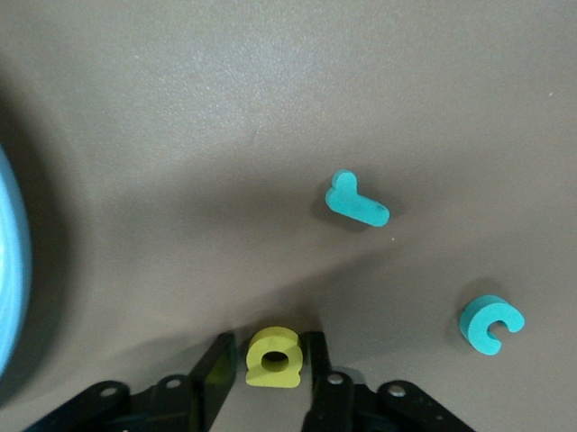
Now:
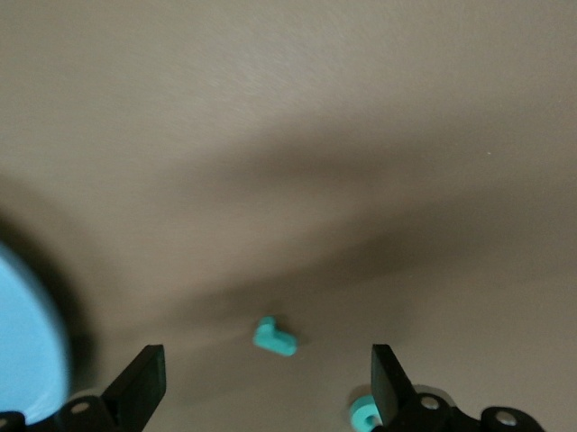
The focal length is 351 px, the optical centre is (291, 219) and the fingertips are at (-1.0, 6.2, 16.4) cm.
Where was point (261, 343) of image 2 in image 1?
[340, 206]
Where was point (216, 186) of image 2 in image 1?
out of view
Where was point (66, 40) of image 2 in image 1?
out of view
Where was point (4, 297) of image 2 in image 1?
out of view
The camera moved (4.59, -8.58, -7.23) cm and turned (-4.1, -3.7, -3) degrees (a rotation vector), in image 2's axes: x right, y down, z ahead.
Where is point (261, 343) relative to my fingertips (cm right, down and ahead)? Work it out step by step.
Match in image 1: (340, 206)
Lens distortion: small
With the camera's turn undone = (340, 206) rotated by (4.1, 3.7, 3) degrees = (365, 184)
Disparity in y = 184 - 343 = -159 px
Pixels from centre = 184 - 219 = -35 px
Depth = (focal length × move down - pixels from centre × move ahead) / disparity = (351 × (-8.58) - (-35) × (-7.23)) / (-159) = (-3011.58 - 253.05) / (-159) = -3264.63 / (-159) = 20.5 cm
Right of the camera = (x - centre x) × depth / focal length = (261 - 291) × 20.5 / 351 = -1.8 cm
Down from the camera = (y - centre y) × depth / focal length = (343 - 219) × 20.5 / 351 = 7.2 cm
From the fingertips = (right, down, depth) - fingertips = (-1.8, 7.2, 20.5) - (-1.0, 6.2, 16.4) = (-0.8, 1.0, 4.1) cm
If I closed now, would that point be between the fingertips? no
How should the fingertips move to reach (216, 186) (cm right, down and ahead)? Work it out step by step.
Match in image 1: out of view, so can't triangulate
Depth by eye ≈ 18.8 cm
Right of the camera = (x - centre x) × depth / focal length = (216 - 291) × 18.8 / 351 = -4.0 cm
Down from the camera = (y - centre y) × depth / focal length = (186 - 219) × 18.8 / 351 = -1.8 cm
From the fingertips = (right, down, depth) - fingertips = (-4.0, -1.8, 18.8) - (-1.0, 6.2, 16.4) = (-3.0, -8.0, 2.4) cm
If I closed now, would that point be between the fingertips? no
